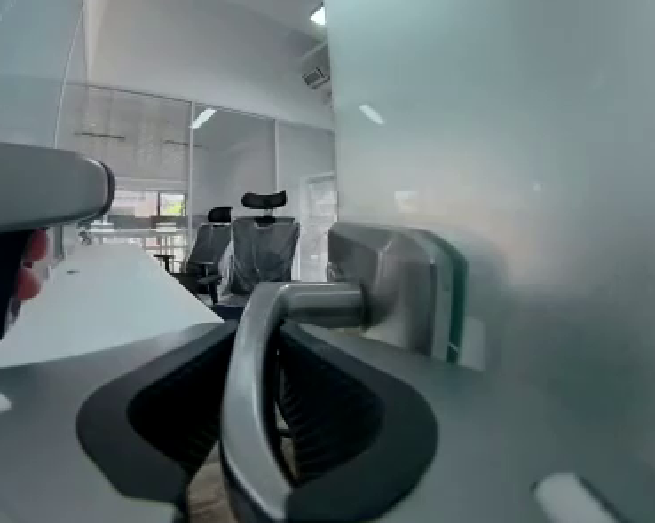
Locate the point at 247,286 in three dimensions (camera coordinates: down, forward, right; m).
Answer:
(0.182, 1.800, -0.536)

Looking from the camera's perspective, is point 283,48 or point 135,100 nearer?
point 135,100

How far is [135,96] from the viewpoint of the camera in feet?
6.62

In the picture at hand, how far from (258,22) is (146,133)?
206.7 cm

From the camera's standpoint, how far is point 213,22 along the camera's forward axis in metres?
2.25

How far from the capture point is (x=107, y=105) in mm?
1848

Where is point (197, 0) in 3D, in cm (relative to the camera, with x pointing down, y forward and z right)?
(-291.9, 187.2, -136.4)

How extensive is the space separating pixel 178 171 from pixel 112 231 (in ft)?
3.22

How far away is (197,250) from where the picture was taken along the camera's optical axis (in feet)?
8.06

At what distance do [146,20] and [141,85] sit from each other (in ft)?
2.77

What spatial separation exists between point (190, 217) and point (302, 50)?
2982 millimetres

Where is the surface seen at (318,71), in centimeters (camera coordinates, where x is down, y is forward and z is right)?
(-267.8, 322.5, -2.8)

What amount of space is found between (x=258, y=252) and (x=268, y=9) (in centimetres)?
297.9

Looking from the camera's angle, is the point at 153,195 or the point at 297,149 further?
the point at 297,149

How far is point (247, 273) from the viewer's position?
180.1 centimetres

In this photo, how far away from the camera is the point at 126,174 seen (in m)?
2.19

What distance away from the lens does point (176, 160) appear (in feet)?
8.17

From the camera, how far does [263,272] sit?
178.6 centimetres

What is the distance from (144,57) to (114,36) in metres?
0.43

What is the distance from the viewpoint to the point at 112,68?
1.71 metres

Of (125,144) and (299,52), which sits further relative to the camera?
(299,52)
